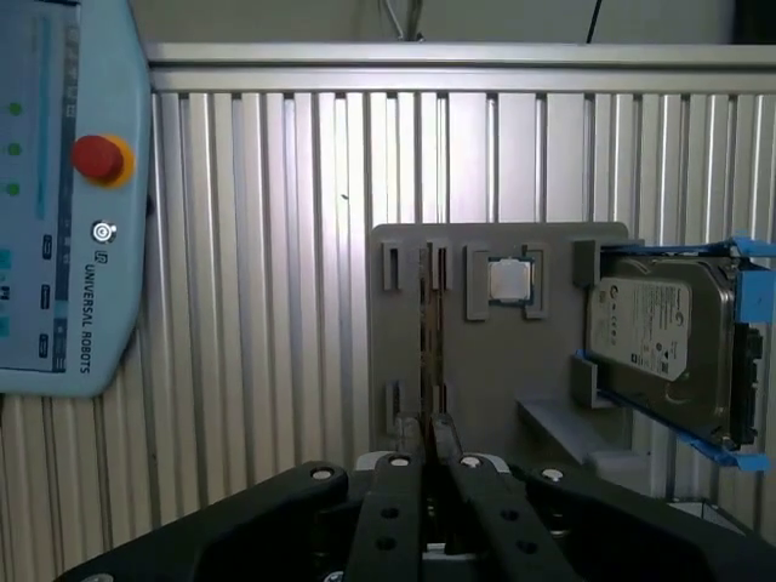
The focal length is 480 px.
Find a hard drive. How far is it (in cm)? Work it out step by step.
Location: (669, 346)
Opposite edges: (670, 424), (678, 254)
Size in the image = √((678 − 670)² + (424 − 254)²) = 170 px
Real size ≈ 10.2 cm
Depth = focal length × real size ÷ size in the image = 480 × 10.2 ÷ 170 = 28.8 cm
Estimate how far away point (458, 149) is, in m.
0.378
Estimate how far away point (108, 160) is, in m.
0.317
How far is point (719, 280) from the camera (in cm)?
24.5
